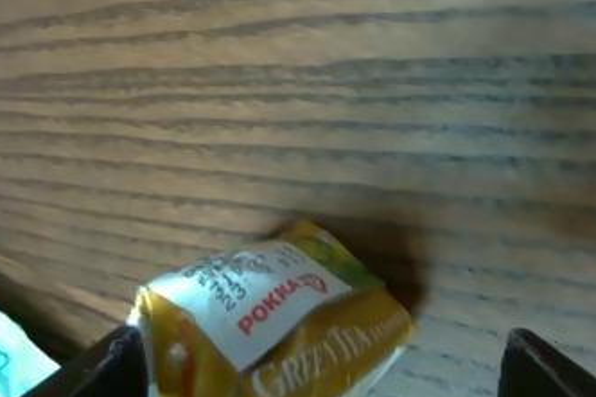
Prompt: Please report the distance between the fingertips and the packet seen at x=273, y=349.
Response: Straight-line range from the fingertips to the packet seen at x=273, y=349: 8 millimeters.

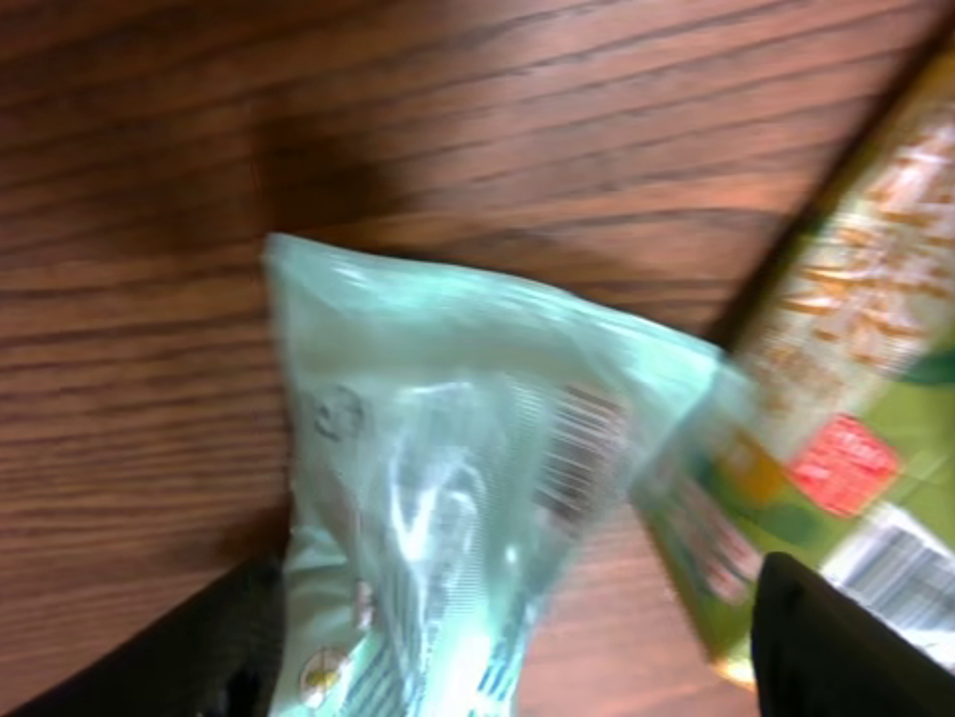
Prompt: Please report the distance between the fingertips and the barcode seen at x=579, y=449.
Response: Straight-line range from the fingertips to the barcode seen at x=579, y=449: 47 millimeters.

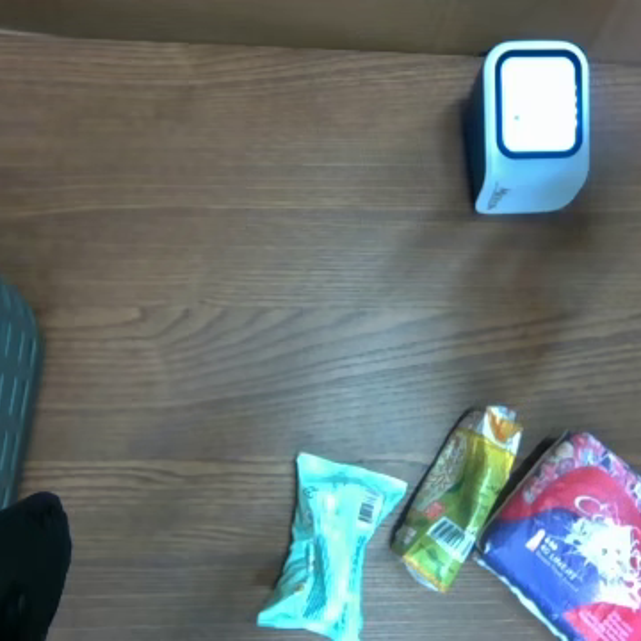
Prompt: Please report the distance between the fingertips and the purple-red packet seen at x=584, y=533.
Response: Straight-line range from the fingertips to the purple-red packet seen at x=584, y=533: 368 millimeters.

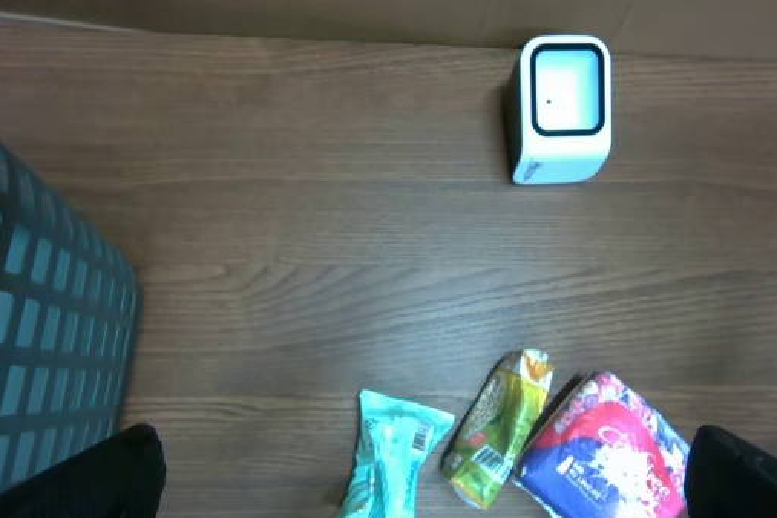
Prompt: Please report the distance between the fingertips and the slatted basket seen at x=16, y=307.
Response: Straight-line range from the fingertips to the slatted basket seen at x=16, y=307: 271 millimeters.

